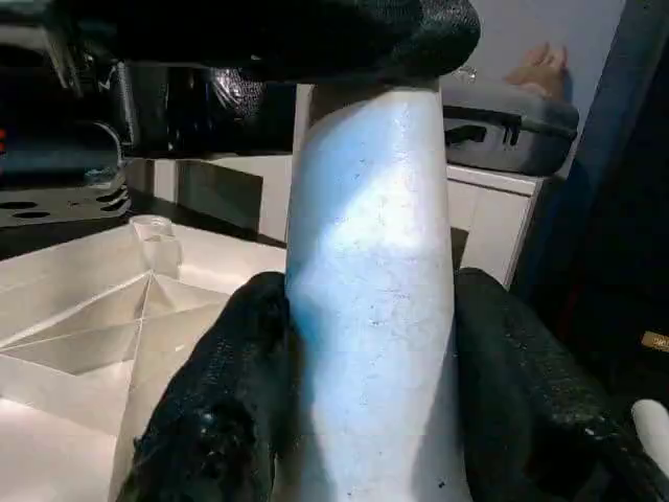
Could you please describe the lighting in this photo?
Dim and uneven, with bright patches.
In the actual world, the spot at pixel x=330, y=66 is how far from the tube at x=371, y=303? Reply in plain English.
I'd say 5.5 cm.
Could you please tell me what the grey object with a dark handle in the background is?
It looks like a hard carrying case.
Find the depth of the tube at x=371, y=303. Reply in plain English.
That's 8.9 cm.
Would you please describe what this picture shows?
Dark gripper fingers surround a pale, upright cylindrical object, with an open white container on the left and a white cabinet in the background.
